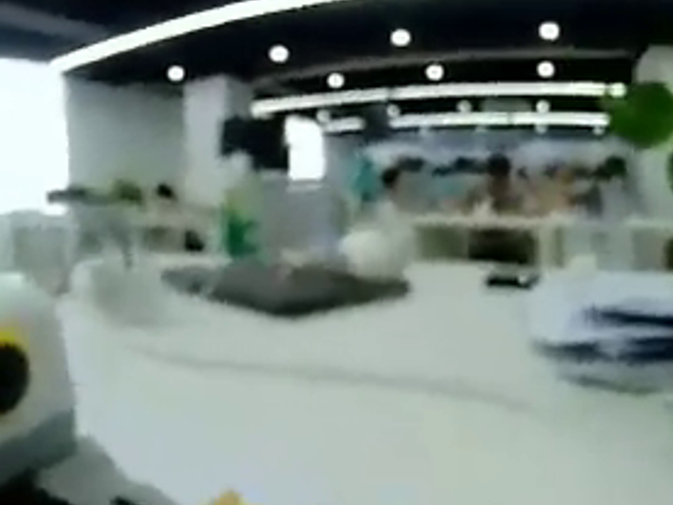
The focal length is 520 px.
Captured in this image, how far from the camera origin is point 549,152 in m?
4.926

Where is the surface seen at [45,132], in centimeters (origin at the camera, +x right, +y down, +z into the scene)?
(-284.7, -122.4, 446.1)

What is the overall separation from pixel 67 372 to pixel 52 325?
0.016m

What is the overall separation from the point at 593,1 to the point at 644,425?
16.280 feet

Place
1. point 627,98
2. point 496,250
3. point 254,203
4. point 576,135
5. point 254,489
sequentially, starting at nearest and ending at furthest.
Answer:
point 254,489
point 627,98
point 254,203
point 496,250
point 576,135

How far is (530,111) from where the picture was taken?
5.101 m

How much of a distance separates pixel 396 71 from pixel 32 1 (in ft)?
12.017

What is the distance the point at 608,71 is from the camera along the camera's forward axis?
195.88 inches

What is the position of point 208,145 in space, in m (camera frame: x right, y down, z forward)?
(-1.407, -1.208, 5.581)

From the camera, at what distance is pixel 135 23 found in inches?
170.01

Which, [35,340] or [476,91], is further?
[476,91]

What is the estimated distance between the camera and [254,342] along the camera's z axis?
0.513 metres

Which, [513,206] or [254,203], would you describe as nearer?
[254,203]

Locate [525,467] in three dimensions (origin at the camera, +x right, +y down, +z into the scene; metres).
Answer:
(0.107, 0.116, 0.257)

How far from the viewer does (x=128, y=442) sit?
28.4cm

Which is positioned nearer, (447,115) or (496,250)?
(496,250)

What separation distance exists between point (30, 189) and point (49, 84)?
1134 millimetres

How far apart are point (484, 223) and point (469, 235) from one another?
0.271 m

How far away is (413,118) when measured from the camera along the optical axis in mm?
5174

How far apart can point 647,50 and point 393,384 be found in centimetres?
568.4

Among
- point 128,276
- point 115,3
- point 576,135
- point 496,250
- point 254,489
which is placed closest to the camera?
point 254,489

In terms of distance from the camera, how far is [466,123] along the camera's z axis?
511.8 centimetres

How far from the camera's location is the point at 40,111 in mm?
4397
